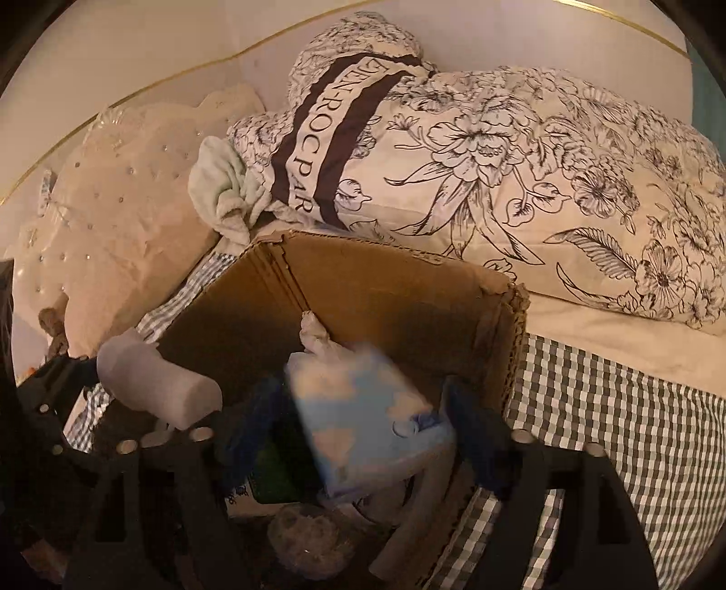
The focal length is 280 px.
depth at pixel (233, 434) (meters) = 0.073
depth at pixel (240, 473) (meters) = 0.068
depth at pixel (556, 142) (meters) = 0.242
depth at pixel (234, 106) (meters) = 1.057
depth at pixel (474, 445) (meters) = 0.080
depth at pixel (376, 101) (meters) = 0.305
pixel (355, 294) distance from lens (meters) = 0.240
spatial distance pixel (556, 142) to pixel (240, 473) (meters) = 0.414
